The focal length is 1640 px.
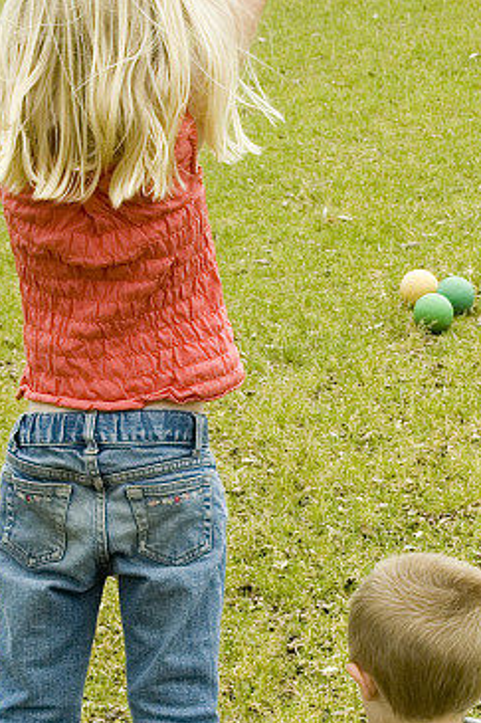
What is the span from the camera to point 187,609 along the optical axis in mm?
2839

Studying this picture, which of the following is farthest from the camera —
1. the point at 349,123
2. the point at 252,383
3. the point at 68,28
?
the point at 349,123

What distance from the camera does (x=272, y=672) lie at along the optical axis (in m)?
4.07

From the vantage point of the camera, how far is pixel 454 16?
1037 centimetres

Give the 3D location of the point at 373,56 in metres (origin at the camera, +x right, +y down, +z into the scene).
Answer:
(0.77, -1.76, 9.65)

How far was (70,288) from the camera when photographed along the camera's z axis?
281 cm

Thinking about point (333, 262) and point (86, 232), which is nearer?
point (86, 232)

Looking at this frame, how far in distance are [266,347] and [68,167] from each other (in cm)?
326

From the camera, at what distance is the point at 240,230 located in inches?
279

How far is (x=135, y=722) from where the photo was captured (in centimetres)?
294

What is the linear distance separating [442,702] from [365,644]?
17 cm

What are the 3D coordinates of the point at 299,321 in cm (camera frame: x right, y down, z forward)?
(22, -14, 609)

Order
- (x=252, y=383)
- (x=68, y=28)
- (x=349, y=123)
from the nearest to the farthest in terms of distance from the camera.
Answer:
(x=68, y=28), (x=252, y=383), (x=349, y=123)

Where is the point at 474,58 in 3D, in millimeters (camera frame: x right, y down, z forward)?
(1332, -1717, 9460)

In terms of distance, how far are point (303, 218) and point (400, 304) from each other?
113 cm

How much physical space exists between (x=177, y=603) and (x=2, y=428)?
2.68 m

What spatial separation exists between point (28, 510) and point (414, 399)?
2.76m

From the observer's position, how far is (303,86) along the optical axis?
9.12m

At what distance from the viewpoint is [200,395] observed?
2855 mm

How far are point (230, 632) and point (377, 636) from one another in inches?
56.7

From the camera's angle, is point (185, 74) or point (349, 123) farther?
point (349, 123)

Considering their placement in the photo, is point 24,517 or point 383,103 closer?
point 24,517

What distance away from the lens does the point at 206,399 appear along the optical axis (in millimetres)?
2923
